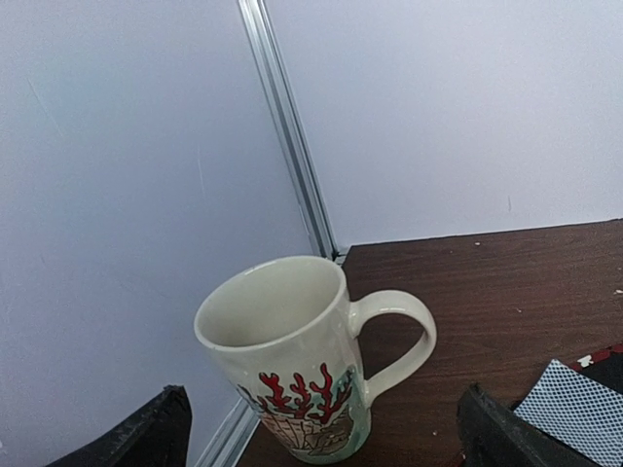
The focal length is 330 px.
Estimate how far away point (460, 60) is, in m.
0.373
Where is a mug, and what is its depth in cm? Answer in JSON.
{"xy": [293, 361], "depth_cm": 15.0}
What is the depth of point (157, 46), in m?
0.255
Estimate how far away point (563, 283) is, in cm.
29.9
